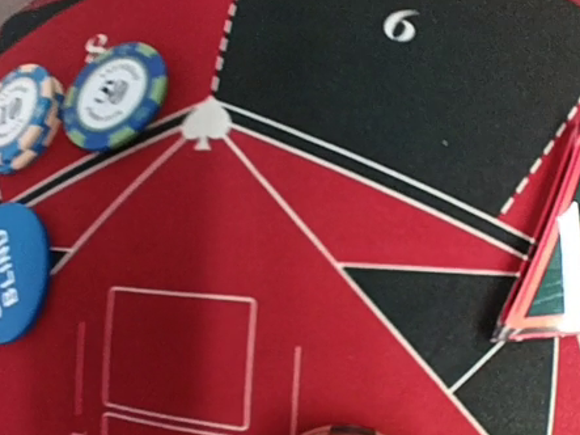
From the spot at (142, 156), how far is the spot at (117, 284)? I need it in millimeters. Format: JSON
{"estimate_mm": 40}
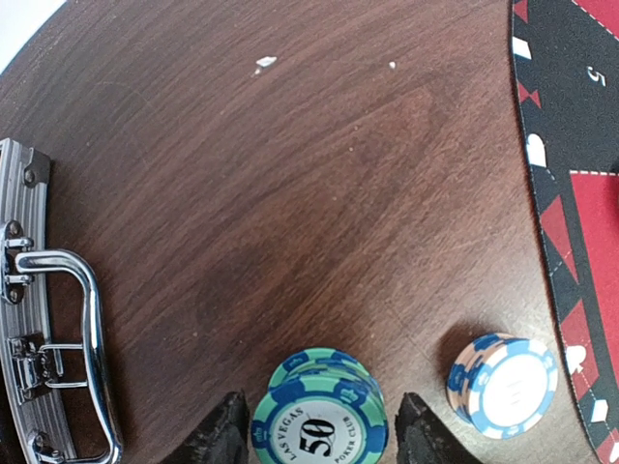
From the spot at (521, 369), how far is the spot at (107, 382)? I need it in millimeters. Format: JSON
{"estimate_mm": 165}
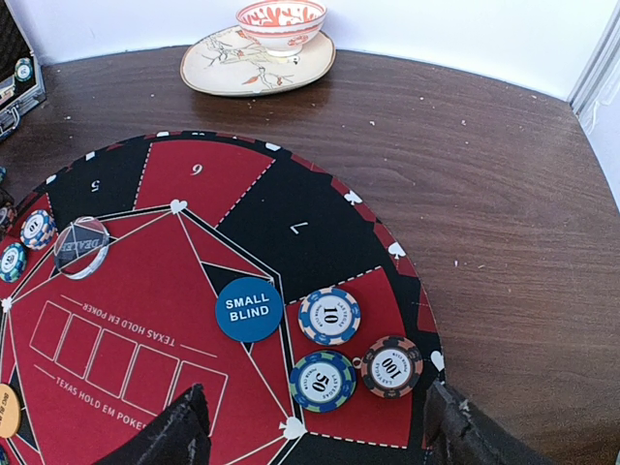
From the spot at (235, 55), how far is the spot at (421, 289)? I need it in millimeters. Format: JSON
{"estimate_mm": 373}
